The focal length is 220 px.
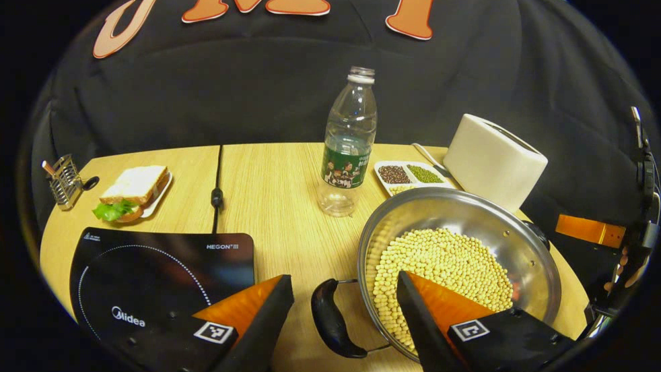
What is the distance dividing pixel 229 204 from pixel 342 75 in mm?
376

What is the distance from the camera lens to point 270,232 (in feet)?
0.819

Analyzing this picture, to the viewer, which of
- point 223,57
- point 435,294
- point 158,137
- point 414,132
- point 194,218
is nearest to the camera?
point 435,294

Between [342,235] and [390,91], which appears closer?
[342,235]

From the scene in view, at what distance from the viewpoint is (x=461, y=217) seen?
0.259 meters

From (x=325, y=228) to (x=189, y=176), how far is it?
0.242 meters

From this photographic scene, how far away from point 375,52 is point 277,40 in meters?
0.217

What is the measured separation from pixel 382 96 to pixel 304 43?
0.235 m

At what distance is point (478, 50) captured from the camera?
38.9 centimetres

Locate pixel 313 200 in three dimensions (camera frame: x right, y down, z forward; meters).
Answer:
(-0.025, 0.024, 0.312)

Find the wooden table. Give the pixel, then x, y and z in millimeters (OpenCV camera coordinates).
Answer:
[285, 195], at (-67, 16, 310)

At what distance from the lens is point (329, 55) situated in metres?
0.380

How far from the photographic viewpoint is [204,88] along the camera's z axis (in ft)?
1.185

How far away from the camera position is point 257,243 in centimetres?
23.3

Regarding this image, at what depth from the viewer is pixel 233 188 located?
0.997ft

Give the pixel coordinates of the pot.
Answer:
(460, 263)

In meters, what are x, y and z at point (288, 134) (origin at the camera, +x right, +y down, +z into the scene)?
(-0.101, -0.139, 0.492)

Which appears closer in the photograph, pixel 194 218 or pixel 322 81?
pixel 194 218

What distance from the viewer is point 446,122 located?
555 millimetres

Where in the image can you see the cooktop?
(163, 269)
